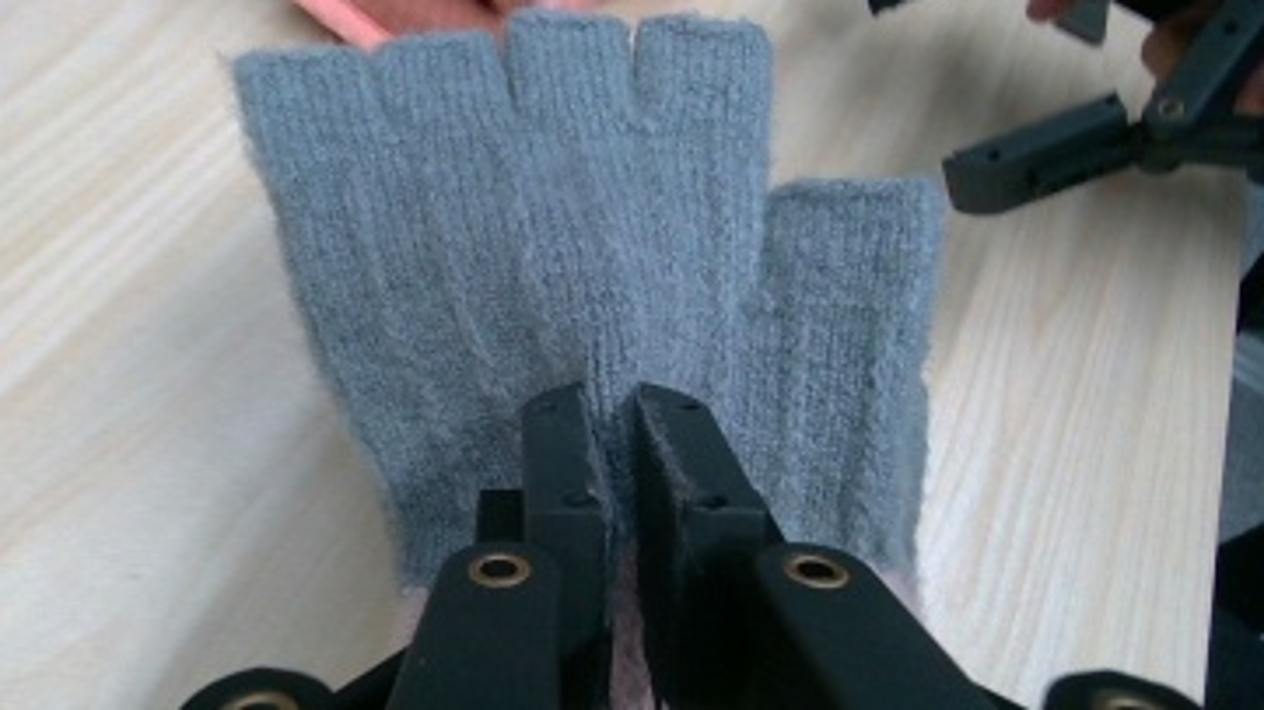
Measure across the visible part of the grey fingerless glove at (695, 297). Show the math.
Real span ≈ 9.8 cm
Edge pixels: (299, 297), (929, 297)
Apparent span = 929 − 299 = 630 px
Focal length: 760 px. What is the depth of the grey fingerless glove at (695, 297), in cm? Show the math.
Distance from the camera = focal length × real span / apparent span = 760 × 9.8 / 630 = 11.8 cm
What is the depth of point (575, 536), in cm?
7.7
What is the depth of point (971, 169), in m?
0.195
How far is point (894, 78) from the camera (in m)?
0.279
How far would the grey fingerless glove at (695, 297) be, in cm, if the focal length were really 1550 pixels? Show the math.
Distance from the camera = focal length × real span / apparent span = 1550 × 9.8 / 630 = 24.1 cm
